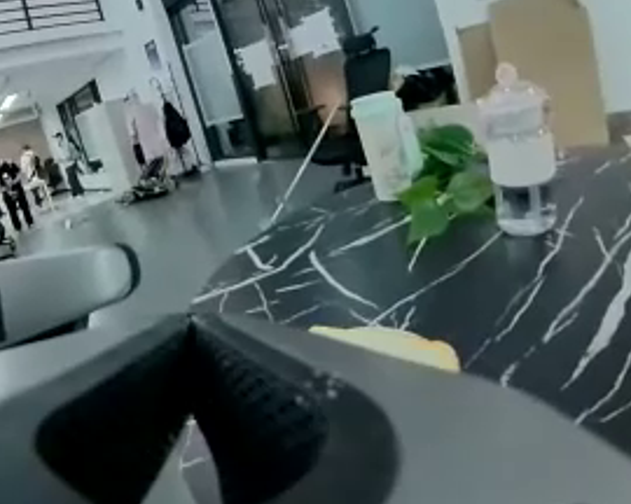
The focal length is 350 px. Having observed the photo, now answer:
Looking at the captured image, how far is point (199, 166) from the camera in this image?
4.702 m

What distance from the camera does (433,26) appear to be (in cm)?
285.6

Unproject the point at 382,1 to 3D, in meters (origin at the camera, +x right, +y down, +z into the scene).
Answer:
(0.788, -2.261, 2.911)

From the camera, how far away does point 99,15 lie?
12.102 ft

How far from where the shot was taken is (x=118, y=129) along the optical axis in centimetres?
412.1

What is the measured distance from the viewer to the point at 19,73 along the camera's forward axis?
319.5 cm

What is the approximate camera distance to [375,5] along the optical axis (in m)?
2.961

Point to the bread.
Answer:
[389, 346]

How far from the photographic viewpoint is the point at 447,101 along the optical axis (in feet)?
9.941

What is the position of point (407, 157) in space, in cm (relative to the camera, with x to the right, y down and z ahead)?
(16.4, -15.5, 62.5)

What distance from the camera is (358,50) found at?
2.340 meters

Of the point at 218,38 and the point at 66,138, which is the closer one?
the point at 218,38

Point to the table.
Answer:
(622,248)

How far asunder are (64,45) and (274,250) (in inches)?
199.54

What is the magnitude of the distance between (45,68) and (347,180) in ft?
14.622

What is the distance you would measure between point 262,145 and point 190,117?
3.790 ft

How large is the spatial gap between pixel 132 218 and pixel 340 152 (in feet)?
7.604

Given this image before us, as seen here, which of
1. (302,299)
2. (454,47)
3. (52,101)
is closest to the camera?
(302,299)
